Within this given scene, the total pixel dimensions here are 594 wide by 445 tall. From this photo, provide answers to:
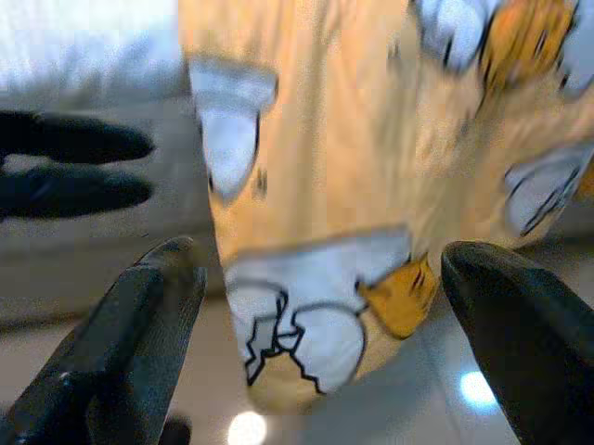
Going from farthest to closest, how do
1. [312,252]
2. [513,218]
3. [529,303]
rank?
[513,218]
[312,252]
[529,303]

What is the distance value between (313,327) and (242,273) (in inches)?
3.68

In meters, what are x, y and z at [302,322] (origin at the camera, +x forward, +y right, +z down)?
(0.395, 0.007, 0.106)

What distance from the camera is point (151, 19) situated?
0.418 meters

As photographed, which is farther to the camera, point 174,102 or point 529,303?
point 174,102

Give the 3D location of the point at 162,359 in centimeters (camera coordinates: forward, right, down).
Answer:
(7.4, -2.6, 2.7)

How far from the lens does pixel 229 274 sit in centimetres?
38.8

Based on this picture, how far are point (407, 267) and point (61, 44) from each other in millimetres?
451

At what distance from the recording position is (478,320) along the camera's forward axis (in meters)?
0.090

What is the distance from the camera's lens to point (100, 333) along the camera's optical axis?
6.2 centimetres

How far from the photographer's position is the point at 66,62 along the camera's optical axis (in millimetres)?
427

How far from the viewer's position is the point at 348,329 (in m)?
0.403

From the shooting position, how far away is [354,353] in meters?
0.411

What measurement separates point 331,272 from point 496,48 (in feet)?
0.934

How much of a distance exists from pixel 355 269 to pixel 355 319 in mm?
56

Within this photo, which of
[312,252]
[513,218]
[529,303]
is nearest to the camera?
[529,303]

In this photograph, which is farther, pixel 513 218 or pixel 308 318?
pixel 513 218

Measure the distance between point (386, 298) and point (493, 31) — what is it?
11.50 inches

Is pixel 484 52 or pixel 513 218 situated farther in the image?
pixel 513 218

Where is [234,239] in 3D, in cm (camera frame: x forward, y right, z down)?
(37.9, -6.0, 1.9)

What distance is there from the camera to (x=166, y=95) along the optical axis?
1.494 feet

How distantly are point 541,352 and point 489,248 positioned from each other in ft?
0.086

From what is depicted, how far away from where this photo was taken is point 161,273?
3.03 inches
